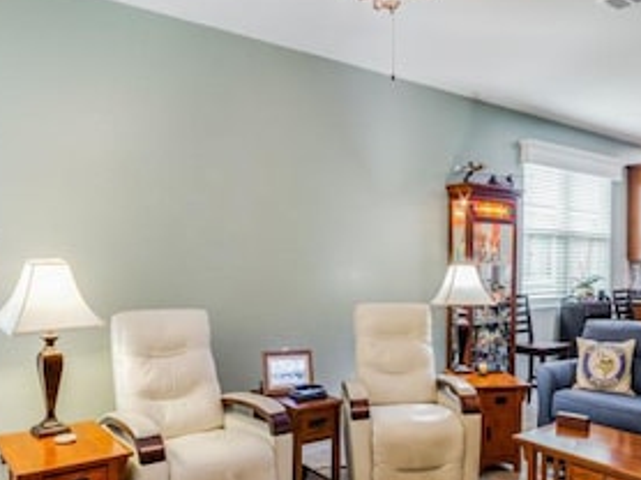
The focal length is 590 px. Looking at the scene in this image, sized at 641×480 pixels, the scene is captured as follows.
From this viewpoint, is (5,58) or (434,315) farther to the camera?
(434,315)

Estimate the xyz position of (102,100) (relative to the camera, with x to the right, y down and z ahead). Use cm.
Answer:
(-118, -76, 341)

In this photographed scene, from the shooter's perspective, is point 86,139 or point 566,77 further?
point 566,77

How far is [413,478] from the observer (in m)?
3.14

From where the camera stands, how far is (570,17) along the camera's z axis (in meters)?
3.37

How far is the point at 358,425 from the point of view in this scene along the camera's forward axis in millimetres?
3185

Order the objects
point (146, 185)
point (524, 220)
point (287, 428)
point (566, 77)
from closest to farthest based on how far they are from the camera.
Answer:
point (287, 428) → point (146, 185) → point (566, 77) → point (524, 220)

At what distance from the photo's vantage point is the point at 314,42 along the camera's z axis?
398 cm

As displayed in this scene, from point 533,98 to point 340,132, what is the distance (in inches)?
76.6

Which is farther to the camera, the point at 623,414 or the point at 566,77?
the point at 566,77

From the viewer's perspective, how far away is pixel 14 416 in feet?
10.2

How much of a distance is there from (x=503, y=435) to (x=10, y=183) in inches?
125

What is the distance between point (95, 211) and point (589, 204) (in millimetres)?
5218

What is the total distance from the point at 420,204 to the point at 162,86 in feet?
7.25

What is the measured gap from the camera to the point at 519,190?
17.4 feet

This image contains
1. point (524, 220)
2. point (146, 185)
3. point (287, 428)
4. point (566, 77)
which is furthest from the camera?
point (524, 220)

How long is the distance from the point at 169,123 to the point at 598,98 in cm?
365

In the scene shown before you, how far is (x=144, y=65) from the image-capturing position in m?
3.54

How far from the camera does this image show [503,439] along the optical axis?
3633mm

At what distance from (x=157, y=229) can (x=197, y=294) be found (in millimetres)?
458

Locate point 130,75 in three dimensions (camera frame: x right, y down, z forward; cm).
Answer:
(-105, -93, 350)

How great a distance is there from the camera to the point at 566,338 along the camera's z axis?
227 inches

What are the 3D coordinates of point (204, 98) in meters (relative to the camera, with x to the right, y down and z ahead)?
(-0.69, -0.86, 3.74)
